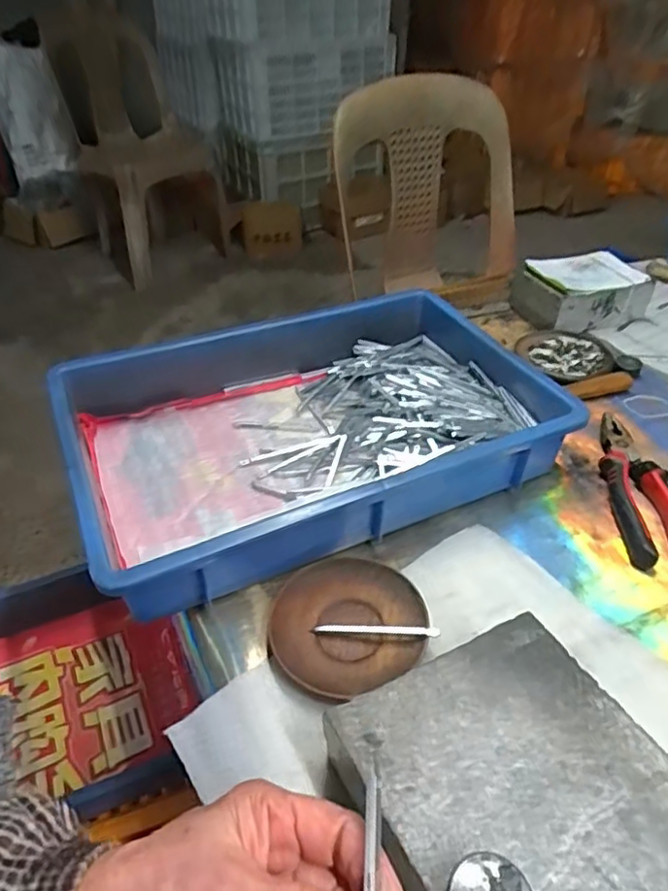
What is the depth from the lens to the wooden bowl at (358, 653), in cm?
46.4
